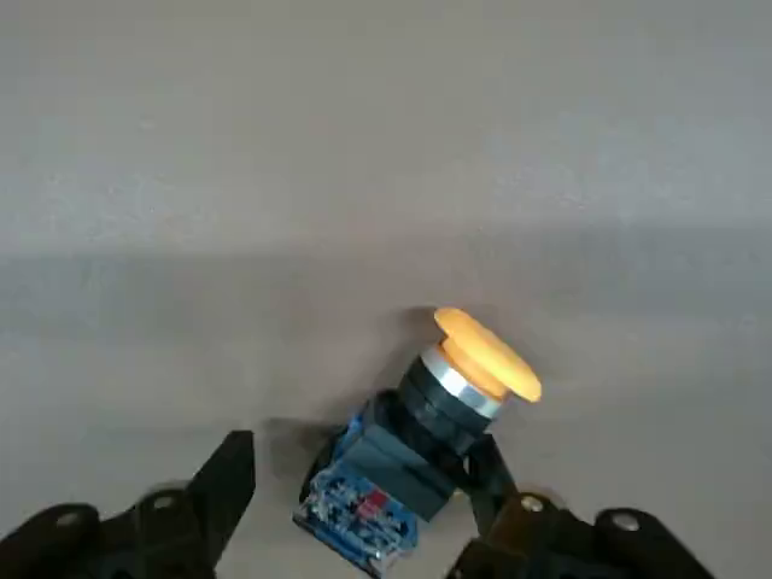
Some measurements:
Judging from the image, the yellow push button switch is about 0.03 m long.
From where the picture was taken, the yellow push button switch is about 0.12 m away.
